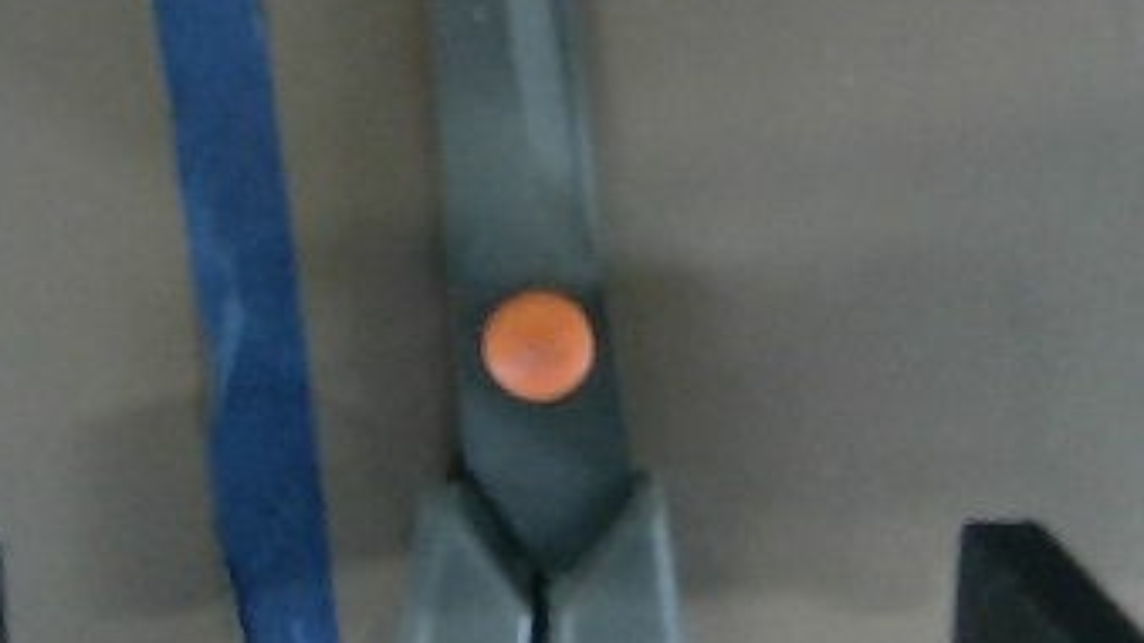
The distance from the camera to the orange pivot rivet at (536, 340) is 14 cm.
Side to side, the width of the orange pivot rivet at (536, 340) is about 1 cm.
